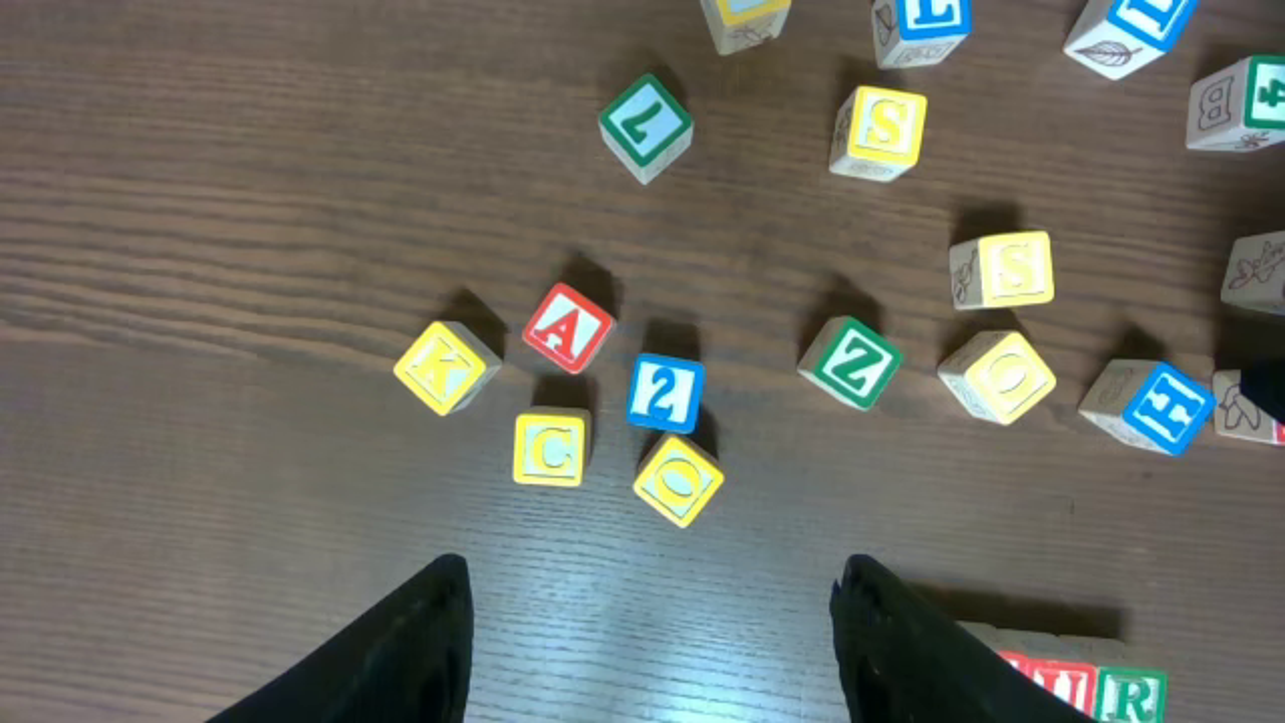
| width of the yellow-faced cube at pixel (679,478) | 3.2 cm |
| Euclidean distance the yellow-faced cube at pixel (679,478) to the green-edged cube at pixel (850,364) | 8.7 cm |
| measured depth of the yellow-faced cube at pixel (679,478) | 27.9 cm |
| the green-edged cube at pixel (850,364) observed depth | 27.6 cm |
